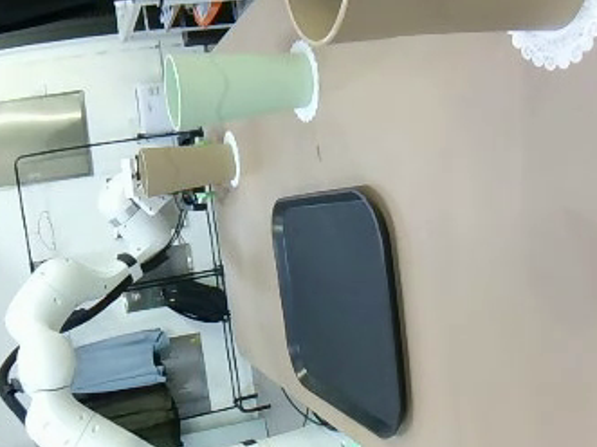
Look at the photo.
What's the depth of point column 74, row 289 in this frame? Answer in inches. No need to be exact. 50 inches from the camera.
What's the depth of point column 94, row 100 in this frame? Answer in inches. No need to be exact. 174 inches from the camera.
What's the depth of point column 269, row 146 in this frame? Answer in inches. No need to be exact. 37 inches from the camera.
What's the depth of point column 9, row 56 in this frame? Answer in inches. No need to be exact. 168 inches from the camera.
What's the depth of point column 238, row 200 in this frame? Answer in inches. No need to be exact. 45 inches from the camera.
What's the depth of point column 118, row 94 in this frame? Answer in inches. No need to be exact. 175 inches from the camera.
